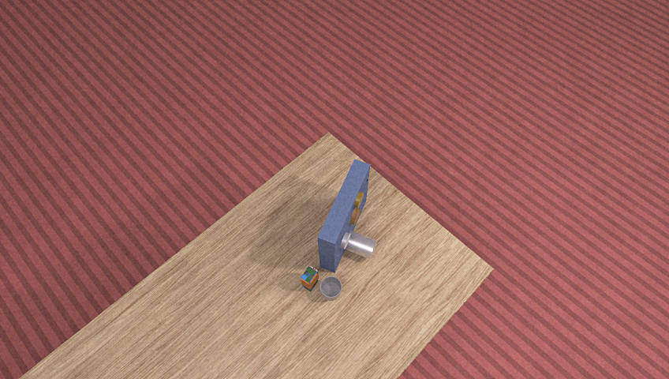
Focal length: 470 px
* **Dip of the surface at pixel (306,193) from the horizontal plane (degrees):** 0
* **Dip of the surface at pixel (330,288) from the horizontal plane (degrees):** 0
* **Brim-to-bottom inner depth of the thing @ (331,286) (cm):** 3.1
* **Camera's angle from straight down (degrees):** 29
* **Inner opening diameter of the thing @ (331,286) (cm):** 4.5
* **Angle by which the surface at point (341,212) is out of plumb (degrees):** 90
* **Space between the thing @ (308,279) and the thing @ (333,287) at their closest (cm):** 1.5
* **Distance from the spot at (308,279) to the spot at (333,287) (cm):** 7.6
